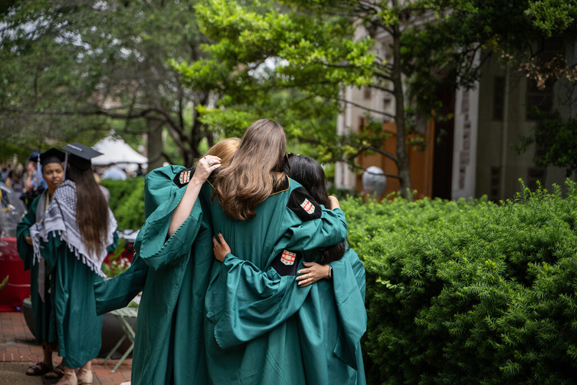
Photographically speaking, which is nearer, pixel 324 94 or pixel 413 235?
pixel 413 235

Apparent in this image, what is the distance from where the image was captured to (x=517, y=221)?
3.43 m

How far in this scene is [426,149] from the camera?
39.1 ft

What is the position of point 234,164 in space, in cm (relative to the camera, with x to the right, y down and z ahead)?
(-28, -14, 282)

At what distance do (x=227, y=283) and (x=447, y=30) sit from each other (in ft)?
20.7

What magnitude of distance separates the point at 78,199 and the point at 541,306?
11.6ft

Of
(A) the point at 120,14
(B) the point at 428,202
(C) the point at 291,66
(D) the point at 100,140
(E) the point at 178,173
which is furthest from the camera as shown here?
(D) the point at 100,140

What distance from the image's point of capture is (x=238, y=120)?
7520 mm

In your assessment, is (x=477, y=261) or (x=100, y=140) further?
(x=100, y=140)

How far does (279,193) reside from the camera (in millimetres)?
2820

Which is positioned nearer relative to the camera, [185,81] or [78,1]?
[185,81]

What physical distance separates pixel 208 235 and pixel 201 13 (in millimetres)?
5275

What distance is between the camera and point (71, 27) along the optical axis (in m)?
9.39

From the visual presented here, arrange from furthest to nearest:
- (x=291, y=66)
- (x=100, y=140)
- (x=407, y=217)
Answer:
1. (x=100, y=140)
2. (x=291, y=66)
3. (x=407, y=217)

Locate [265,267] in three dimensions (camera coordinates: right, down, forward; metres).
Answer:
(-0.12, 0.39, 2.84)

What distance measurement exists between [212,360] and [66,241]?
2.17m

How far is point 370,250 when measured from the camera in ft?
13.3

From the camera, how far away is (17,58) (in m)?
7.72

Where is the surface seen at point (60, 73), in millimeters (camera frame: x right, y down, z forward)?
(-4501, -2342, 10656)

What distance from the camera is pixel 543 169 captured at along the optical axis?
7.30 m

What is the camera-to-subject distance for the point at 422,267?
342 cm

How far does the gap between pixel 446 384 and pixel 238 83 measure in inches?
244

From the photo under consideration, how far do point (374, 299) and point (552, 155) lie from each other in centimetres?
366
